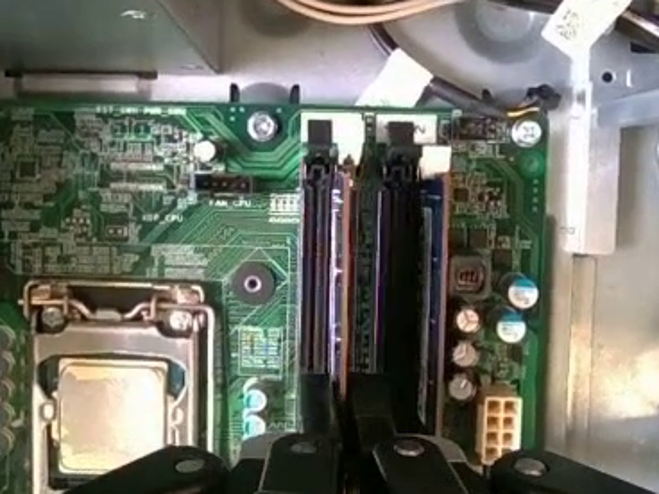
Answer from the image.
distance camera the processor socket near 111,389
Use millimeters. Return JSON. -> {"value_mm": 194}
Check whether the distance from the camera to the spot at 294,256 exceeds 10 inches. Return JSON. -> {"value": false}
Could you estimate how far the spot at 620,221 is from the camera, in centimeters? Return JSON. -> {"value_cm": 21.7}
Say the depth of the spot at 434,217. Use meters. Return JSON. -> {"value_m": 0.177}
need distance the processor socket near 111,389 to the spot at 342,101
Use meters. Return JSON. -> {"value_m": 0.103}
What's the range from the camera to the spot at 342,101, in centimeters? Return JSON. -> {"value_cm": 20.2}
